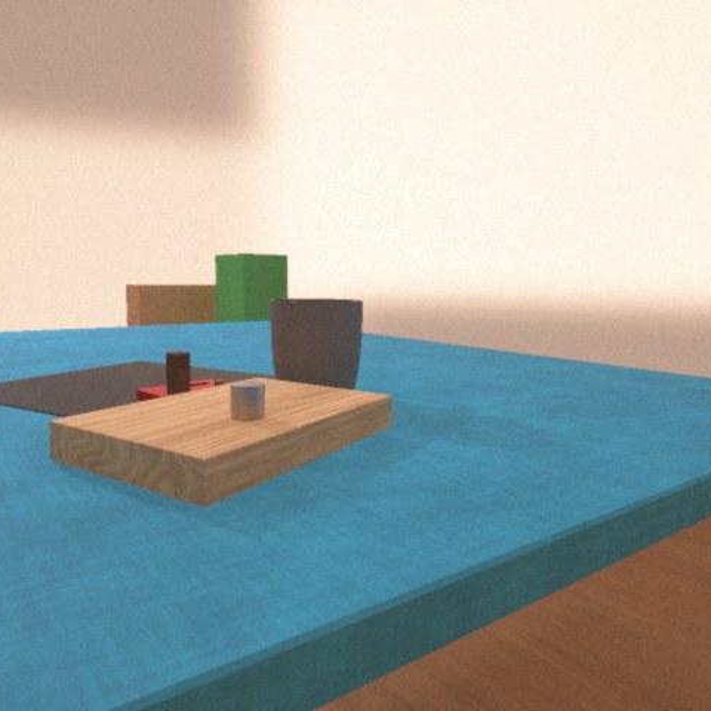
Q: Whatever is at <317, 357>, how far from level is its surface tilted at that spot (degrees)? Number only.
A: 85
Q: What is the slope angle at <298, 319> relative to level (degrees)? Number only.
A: 89
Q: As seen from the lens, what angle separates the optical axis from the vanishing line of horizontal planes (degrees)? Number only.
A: 8
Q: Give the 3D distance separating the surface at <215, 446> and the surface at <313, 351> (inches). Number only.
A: 8
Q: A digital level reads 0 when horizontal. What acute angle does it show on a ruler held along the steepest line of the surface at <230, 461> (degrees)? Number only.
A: 90
